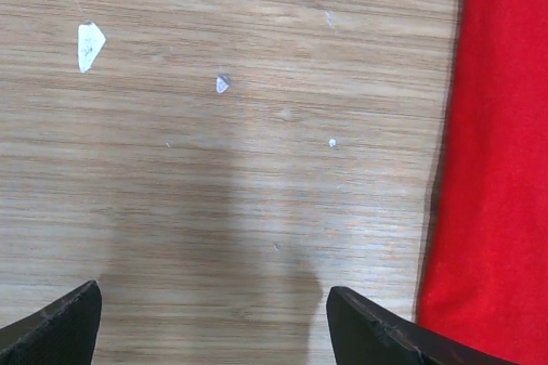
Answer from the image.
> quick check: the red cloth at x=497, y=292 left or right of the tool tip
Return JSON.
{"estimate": "right"}
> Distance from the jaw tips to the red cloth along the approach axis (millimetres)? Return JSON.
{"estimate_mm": 9}
